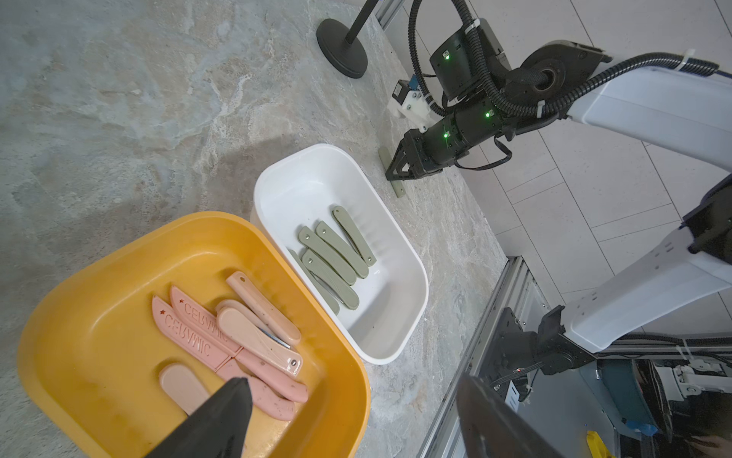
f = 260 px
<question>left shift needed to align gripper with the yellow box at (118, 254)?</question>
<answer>yes</answer>
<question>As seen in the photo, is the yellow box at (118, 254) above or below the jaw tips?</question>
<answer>above</answer>
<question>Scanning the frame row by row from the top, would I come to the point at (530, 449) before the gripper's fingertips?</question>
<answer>no</answer>
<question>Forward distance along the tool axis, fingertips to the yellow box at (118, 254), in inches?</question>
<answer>4 in</answer>
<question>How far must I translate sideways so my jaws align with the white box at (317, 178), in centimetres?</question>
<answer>6 cm to the left</answer>
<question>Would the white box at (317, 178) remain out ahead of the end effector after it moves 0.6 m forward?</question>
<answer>no</answer>
